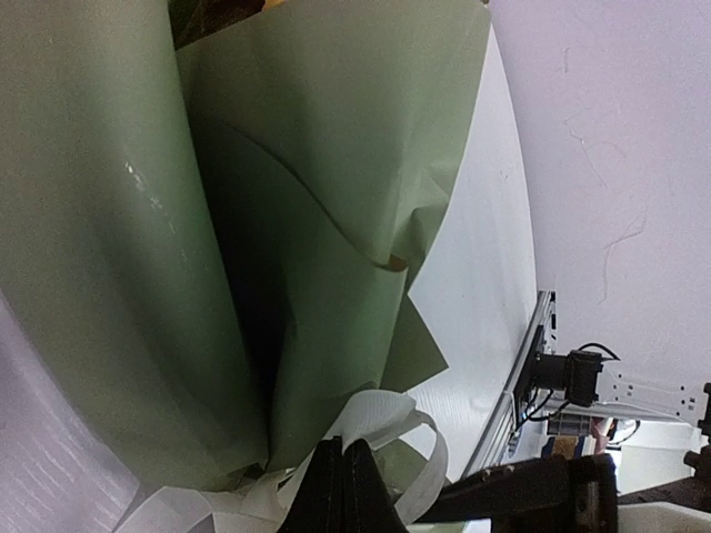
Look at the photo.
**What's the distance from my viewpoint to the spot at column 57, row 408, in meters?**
0.099 m.

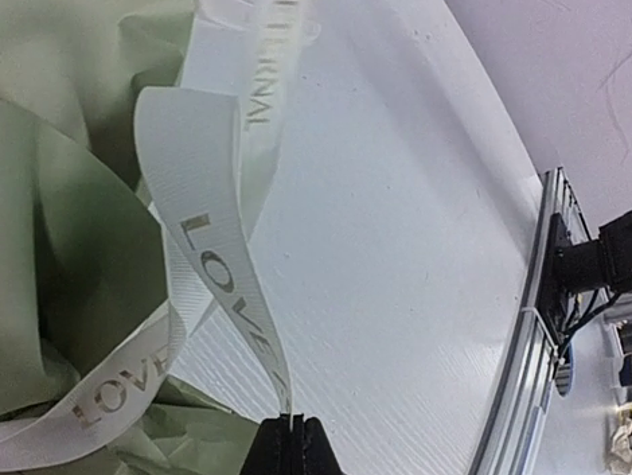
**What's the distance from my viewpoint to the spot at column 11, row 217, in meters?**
0.089 m.

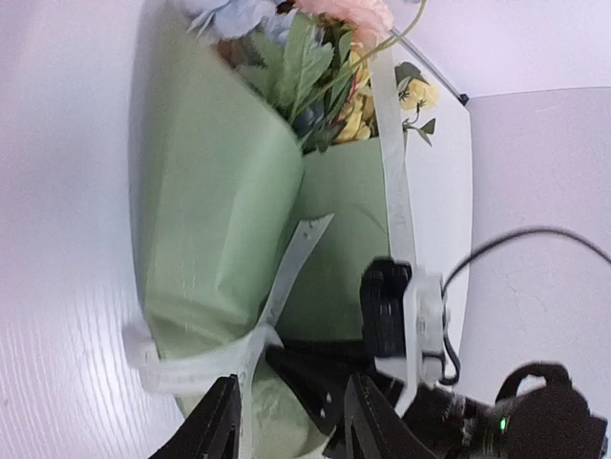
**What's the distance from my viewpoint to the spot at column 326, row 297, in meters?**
0.249 m.

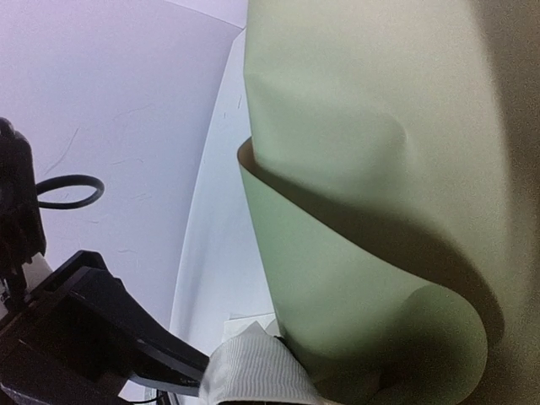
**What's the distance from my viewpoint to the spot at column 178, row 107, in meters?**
0.551 m.

